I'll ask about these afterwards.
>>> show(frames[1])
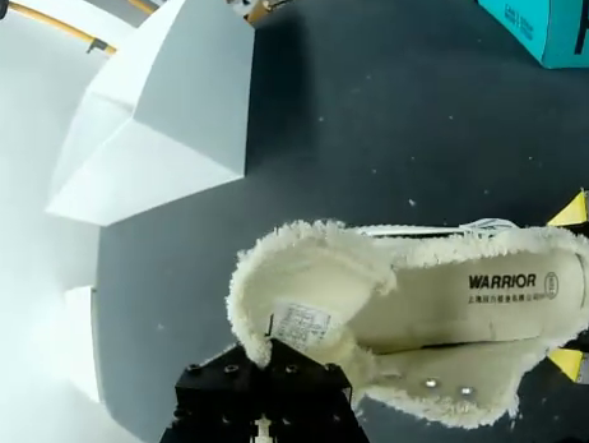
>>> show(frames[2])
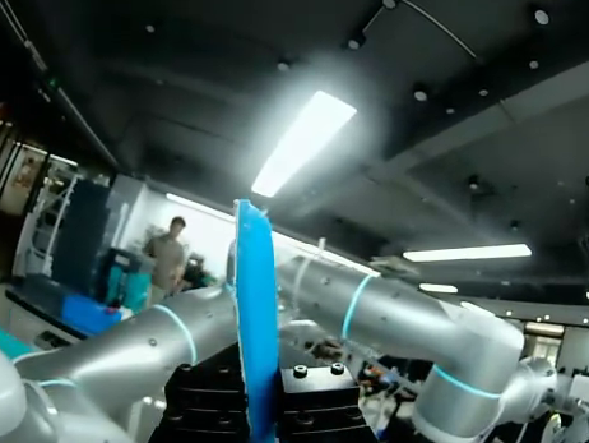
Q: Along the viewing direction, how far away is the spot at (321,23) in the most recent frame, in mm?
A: 1697
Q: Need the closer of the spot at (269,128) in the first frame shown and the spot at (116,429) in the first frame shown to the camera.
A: spot at (269,128) in the first frame shown
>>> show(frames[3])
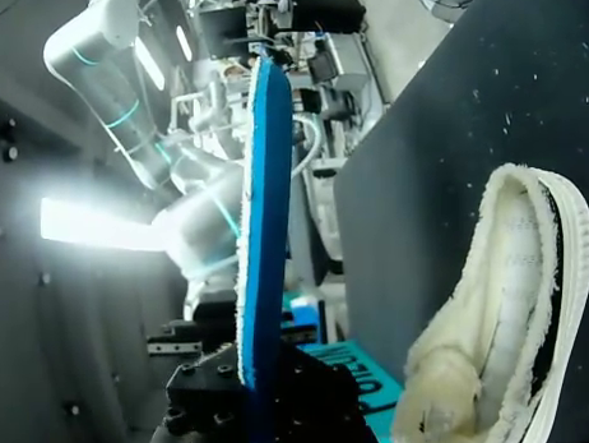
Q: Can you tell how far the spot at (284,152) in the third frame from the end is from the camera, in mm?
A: 274
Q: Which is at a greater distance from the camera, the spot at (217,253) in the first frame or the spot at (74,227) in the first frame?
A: spot at (74,227) in the first frame
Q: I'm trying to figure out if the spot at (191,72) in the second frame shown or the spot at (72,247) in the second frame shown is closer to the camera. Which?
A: spot at (72,247) in the second frame shown
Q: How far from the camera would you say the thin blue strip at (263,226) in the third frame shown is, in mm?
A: 68
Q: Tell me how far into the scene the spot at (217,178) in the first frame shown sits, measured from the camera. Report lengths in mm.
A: 287
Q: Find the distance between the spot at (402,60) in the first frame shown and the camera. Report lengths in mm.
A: 233
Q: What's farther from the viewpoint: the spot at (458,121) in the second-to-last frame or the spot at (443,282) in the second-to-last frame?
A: spot at (443,282) in the second-to-last frame
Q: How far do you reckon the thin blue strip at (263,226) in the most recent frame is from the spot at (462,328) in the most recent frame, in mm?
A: 152
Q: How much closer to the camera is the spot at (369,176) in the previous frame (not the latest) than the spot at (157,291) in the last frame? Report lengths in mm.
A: 1242
